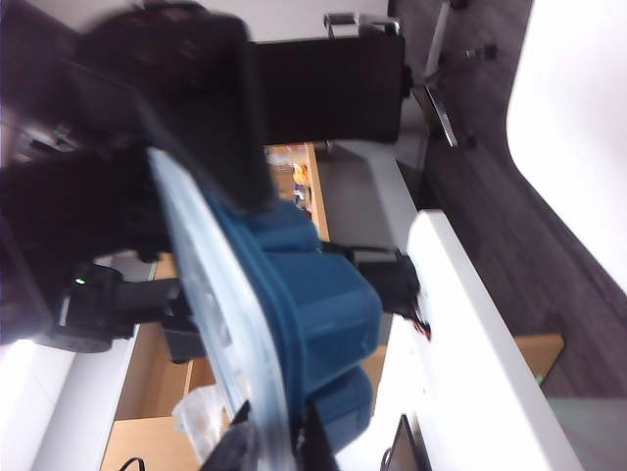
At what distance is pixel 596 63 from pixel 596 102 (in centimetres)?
2.8

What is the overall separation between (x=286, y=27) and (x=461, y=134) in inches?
67.66

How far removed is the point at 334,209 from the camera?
2473 mm

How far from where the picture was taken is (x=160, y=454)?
7.779 ft

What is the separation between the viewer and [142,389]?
10.374 feet

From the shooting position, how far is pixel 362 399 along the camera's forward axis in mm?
116

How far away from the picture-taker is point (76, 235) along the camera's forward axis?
0.185m

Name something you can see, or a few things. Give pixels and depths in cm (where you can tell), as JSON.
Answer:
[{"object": "blue tray", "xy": [319, 294], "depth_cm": 10.6}, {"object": "lid", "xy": [211, 294]}]

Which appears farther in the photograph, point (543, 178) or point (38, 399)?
point (38, 399)

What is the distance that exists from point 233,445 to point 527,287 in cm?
180.4

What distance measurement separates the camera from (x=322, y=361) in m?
0.103

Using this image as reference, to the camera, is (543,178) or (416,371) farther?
(416,371)

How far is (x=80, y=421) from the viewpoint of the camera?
2957 mm

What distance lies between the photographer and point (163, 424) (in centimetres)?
246.4

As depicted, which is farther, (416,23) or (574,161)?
(416,23)

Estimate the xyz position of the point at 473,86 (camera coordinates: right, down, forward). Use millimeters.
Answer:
(711, -677, 2059)

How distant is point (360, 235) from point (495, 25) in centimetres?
111.2

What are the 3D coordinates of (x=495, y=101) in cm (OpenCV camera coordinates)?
(73.5, -55.2, 186.8)
